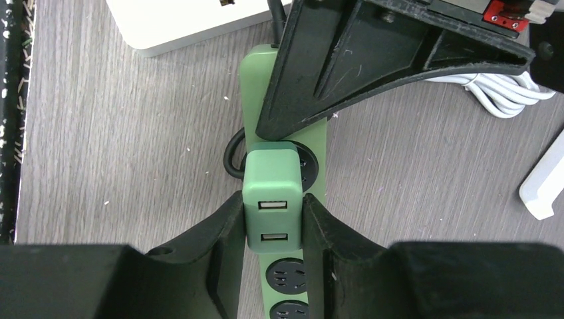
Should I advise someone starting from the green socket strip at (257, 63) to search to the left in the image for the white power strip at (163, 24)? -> yes
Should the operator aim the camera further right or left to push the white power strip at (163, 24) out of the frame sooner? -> right
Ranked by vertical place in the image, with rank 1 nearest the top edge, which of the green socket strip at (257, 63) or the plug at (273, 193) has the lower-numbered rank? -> the green socket strip
